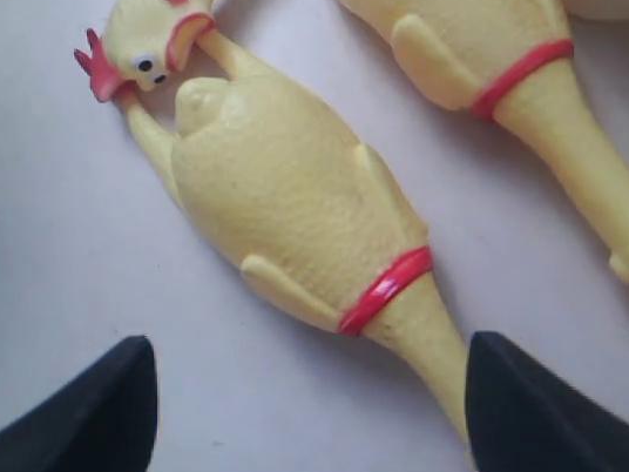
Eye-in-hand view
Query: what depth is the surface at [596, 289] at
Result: 26.8 cm
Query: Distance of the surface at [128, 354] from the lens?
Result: 10.6 cm
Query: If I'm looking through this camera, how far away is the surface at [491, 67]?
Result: 24.1 cm
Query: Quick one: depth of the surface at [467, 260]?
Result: 28.0 cm
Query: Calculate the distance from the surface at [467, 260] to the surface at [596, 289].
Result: 5.8 cm
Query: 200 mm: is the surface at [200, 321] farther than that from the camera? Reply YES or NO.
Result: YES
